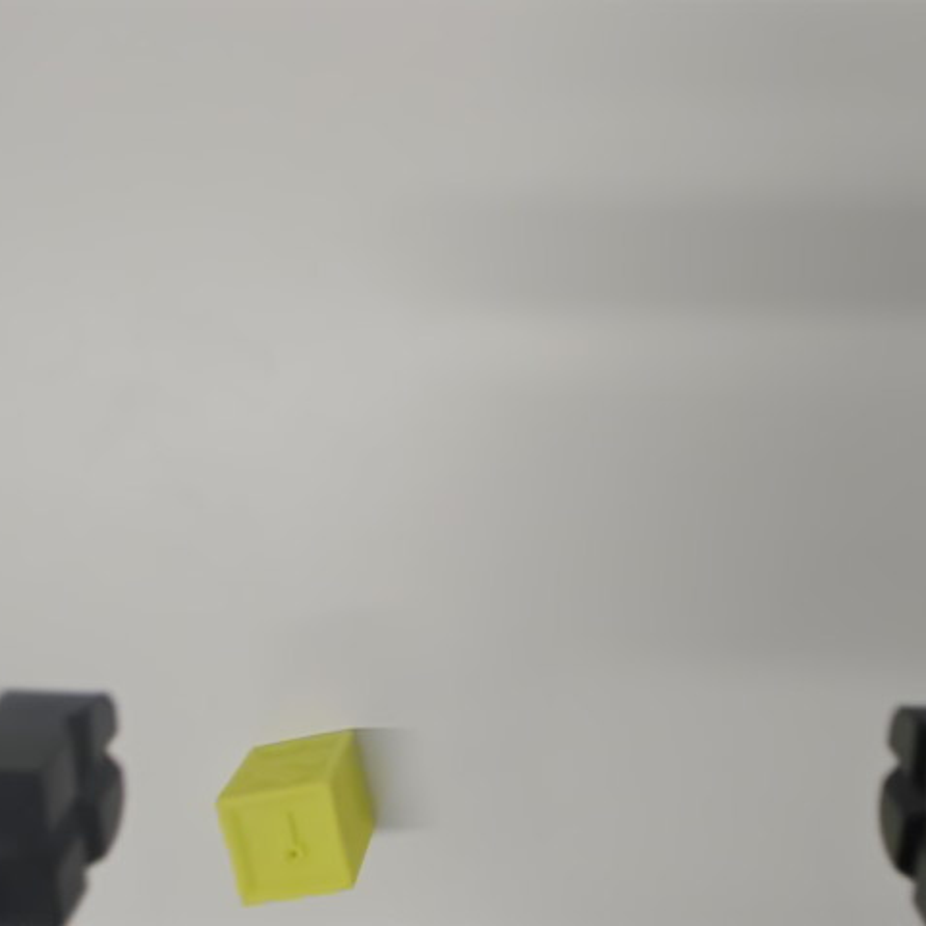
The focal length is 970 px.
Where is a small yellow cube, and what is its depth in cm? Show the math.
Position in the image: (298, 818)
Endpoints: (223, 834), (374, 804)
Span in the image = √((374 − 223)² + (834 − 804)²) = 154 px
Physical span ≈ 7.6 cm
Distance from the camera = focal length × physical span / span in the image = 970 × 7.6 / 154 = 47.9 cm
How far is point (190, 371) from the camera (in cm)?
46.5
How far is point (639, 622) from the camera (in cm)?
48.1
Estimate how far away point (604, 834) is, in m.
0.500
